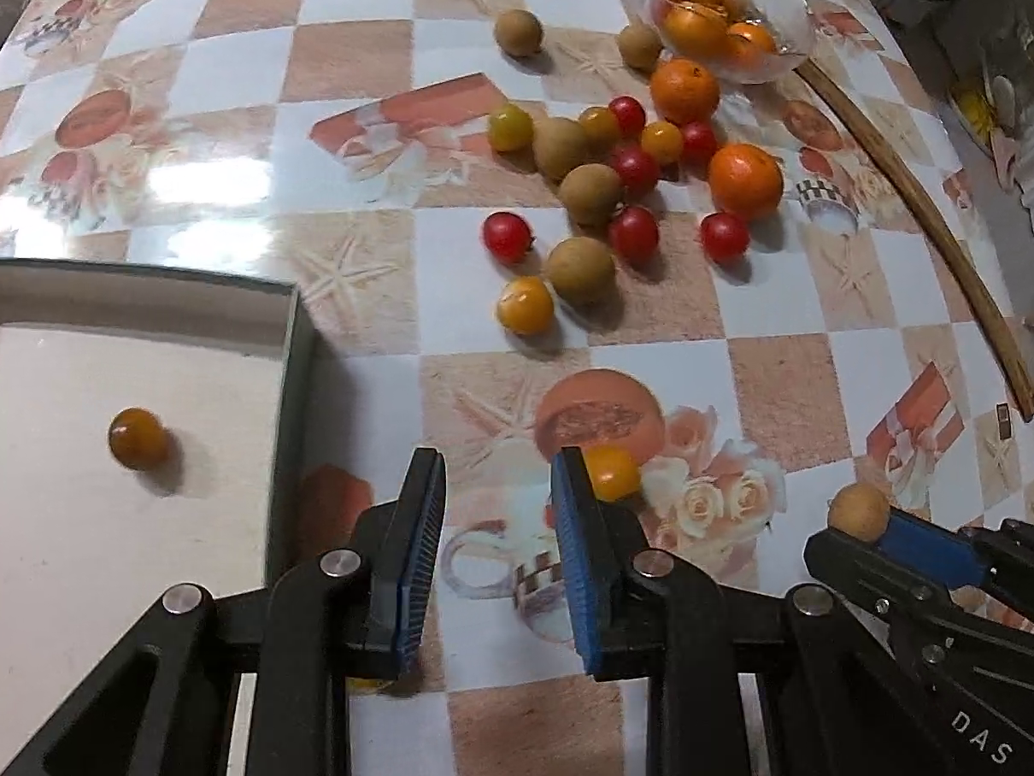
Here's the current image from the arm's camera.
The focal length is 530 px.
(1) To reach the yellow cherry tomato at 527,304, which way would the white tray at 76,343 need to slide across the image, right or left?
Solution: right
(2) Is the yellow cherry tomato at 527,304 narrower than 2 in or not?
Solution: yes
